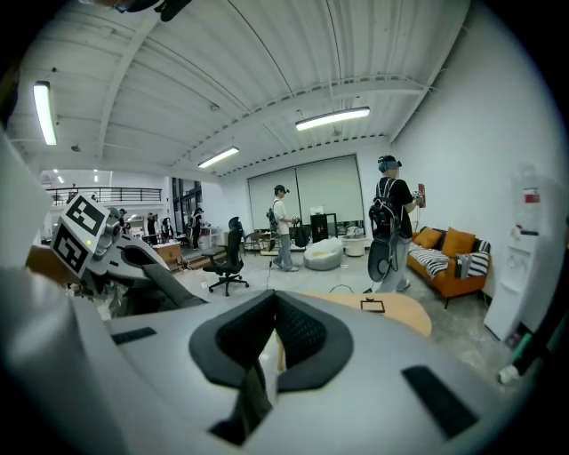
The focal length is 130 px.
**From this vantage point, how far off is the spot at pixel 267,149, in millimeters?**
3014 millimeters.

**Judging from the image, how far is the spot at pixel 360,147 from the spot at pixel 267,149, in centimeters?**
229.4 centimeters.

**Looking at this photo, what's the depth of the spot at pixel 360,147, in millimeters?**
2690 millimeters.

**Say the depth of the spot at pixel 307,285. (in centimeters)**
183.0 centimeters.

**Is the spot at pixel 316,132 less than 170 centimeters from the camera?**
Nope.

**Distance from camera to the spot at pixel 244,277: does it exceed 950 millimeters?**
Yep.

